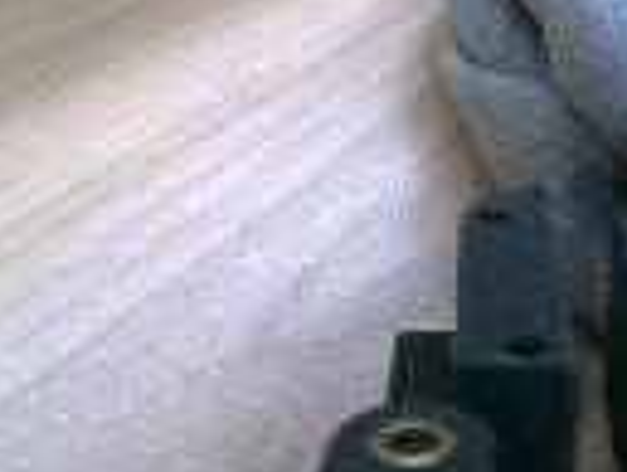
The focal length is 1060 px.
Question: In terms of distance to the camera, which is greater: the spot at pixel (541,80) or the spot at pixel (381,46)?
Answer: the spot at pixel (381,46)

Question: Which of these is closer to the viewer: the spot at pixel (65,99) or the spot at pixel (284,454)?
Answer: the spot at pixel (284,454)

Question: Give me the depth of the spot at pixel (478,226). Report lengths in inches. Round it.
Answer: 3 inches

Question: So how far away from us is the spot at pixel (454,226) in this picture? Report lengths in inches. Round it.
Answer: 5 inches

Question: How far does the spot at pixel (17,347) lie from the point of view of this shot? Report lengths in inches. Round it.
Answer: 4 inches

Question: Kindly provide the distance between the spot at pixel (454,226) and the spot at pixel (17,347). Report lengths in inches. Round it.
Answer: 2 inches

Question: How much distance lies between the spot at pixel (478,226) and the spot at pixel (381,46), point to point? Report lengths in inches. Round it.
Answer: 2 inches

